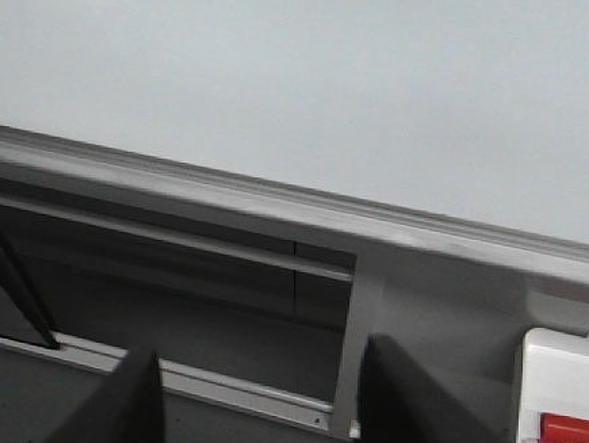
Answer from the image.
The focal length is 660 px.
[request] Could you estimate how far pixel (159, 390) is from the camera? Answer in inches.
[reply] About 4.2 in
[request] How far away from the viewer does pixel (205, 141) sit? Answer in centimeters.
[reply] About 31.7 cm
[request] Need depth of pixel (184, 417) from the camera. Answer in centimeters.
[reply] About 109.3 cm
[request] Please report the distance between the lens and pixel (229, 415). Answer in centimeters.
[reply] About 109.7 cm
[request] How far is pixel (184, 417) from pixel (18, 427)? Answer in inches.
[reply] About 10.7 in
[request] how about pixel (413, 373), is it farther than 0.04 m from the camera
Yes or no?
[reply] Yes
